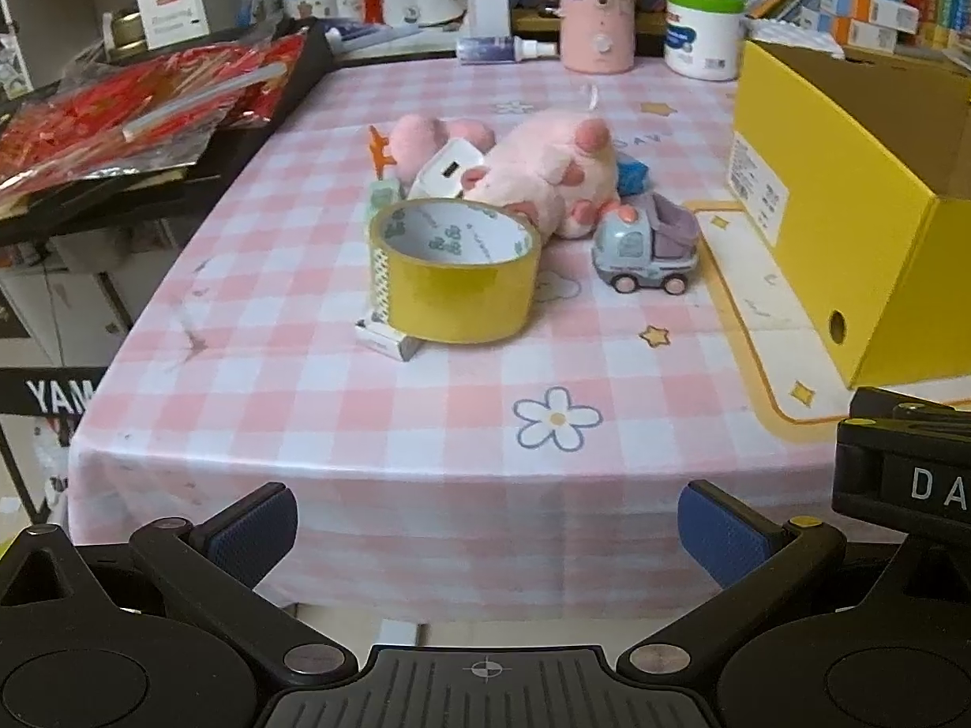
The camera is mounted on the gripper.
1. If the open yellow cardboard box at (914, 242) were pushed sideways toward the image's middle, would it go right or left?
left
2. Drag the open yellow cardboard box at (914, 242) horizontally toward the nearest side edge of the frame. Which of its sides is at the front, left or right?
right
